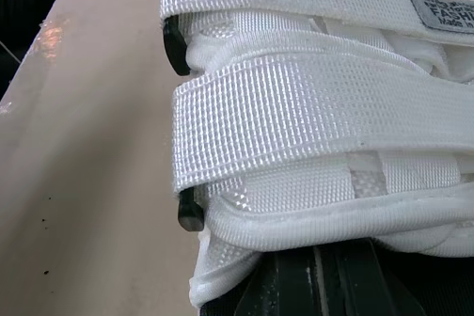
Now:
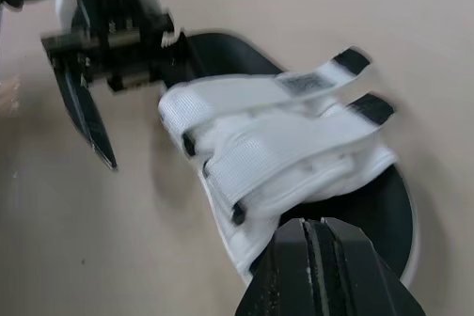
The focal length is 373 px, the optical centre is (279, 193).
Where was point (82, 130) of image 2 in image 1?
moved
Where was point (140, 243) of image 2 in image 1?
[130, 262]
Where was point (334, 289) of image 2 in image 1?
on the gripper
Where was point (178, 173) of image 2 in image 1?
hidden
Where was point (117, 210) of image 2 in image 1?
[115, 198]
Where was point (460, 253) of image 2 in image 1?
out of view
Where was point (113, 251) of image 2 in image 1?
[88, 268]
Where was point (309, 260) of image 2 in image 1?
on the gripper
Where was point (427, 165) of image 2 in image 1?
out of view
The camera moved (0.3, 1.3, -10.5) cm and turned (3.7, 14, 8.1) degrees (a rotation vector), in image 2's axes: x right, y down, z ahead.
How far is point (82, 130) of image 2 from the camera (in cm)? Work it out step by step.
Same point in image 1: it moved, so can't triangulate
Estimated depth ≈ 21.5 cm
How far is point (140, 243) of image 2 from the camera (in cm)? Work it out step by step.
Same point in image 1: (130, 262)
Lens distortion: small
With the camera's turn undone = (130, 262) rotated by (-3.7, -14, -8.1) degrees = (22, 330)
Parallax in x = 22 − 140 = -118 px
Pixels from centre = 22 − 279 = -257 px
Depth = (focal length × move right − pixels from centre × move ahead) ÷ parallax = (373 × 0.3 − (-257) × (-10.5)) ÷ (-118) = (111.9 − 2698.5) ÷ (-118) = -2586.6 ÷ (-118) = 21.9 cm
